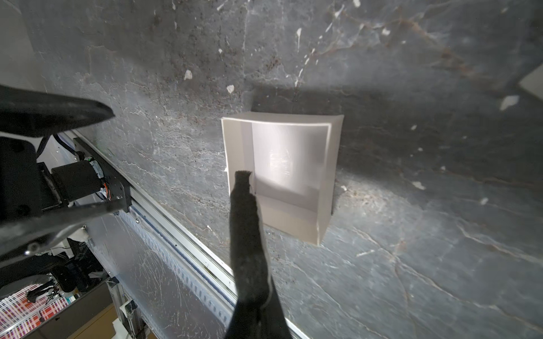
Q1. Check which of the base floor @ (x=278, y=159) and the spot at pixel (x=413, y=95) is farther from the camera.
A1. the base floor @ (x=278, y=159)

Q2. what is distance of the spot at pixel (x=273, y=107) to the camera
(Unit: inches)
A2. 5.6in

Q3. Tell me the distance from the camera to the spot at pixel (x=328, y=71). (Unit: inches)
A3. 4.5in

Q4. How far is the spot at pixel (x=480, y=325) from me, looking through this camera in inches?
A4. 4.5in

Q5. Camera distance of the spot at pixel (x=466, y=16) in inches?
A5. 3.2in

